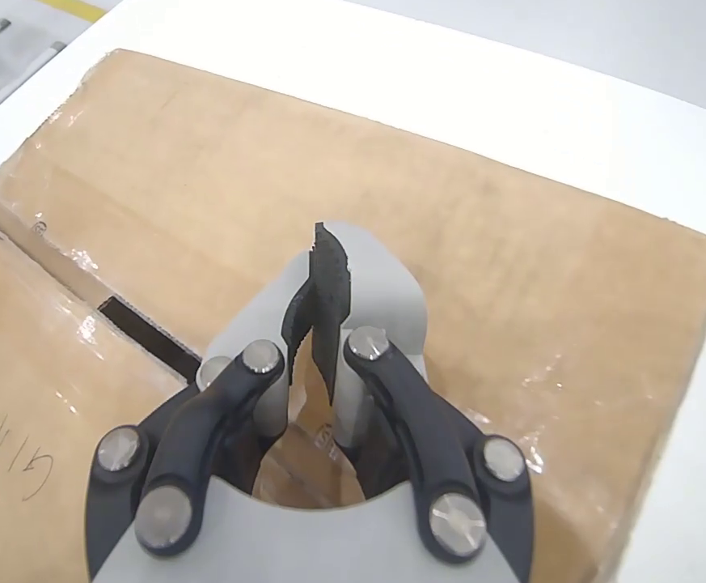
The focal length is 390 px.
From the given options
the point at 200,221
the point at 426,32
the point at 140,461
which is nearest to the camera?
the point at 140,461

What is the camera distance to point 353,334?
0.295ft

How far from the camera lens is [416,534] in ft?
0.200

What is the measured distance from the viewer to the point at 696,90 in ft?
3.324

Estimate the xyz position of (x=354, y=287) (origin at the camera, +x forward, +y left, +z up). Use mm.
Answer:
(98, 0, 1)

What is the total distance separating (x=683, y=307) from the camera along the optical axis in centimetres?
11.2

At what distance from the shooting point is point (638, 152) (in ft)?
1.010

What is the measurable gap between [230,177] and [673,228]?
15.5cm

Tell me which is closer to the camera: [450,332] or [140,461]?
[140,461]

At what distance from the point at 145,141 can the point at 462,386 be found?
0.559 ft

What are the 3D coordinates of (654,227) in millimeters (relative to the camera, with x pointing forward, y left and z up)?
(123, -94, 20)

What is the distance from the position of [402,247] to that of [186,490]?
0.091 m

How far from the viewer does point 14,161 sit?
0.591 ft

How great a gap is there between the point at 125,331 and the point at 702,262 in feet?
0.610

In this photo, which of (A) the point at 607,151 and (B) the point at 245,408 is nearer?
(B) the point at 245,408

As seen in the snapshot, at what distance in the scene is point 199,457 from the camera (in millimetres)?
66

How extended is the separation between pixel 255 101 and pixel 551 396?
16.3cm

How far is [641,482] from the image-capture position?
0.104 meters

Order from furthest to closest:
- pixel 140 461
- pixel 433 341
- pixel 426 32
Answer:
1. pixel 426 32
2. pixel 433 341
3. pixel 140 461

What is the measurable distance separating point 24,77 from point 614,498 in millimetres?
2295

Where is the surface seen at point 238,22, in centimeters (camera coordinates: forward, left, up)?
(46.1, 15.1, 35.0)

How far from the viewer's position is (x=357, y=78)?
38.7 cm

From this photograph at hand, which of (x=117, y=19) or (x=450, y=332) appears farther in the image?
(x=117, y=19)
